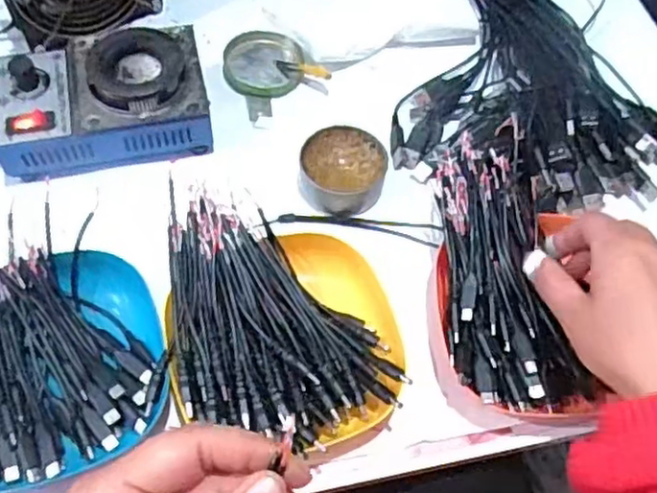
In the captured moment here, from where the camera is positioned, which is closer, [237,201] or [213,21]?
[237,201]

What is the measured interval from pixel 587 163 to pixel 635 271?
15.8 centimetres

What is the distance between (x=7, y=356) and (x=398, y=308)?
0.818 ft

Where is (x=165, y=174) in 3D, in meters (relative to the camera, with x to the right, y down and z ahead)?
(-0.106, -0.047, 0.438)

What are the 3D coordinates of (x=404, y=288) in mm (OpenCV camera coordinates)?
(53, 29, 468)

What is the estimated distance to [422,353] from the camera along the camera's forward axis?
17.44 inches

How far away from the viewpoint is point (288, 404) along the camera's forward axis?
384mm

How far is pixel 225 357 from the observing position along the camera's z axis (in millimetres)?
401

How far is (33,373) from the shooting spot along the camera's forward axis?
408 millimetres

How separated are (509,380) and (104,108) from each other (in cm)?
33.0

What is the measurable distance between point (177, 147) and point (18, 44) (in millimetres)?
186

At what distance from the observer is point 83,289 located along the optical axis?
0.44m

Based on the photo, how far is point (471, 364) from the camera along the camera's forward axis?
40.9 cm

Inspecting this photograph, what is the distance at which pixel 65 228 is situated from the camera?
1.420ft

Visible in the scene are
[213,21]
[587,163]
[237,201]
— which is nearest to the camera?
[237,201]

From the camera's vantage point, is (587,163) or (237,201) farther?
(587,163)

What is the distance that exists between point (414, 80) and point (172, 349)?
308 mm

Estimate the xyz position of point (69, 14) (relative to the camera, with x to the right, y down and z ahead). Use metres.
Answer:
(-0.210, -0.188, 0.546)

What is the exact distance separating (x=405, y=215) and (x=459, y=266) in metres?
0.08

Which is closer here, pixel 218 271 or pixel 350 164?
pixel 218 271

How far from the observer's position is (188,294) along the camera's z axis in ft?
1.36

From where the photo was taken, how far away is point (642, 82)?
0.56 meters

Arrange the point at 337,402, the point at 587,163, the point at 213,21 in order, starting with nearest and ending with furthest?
the point at 337,402, the point at 587,163, the point at 213,21
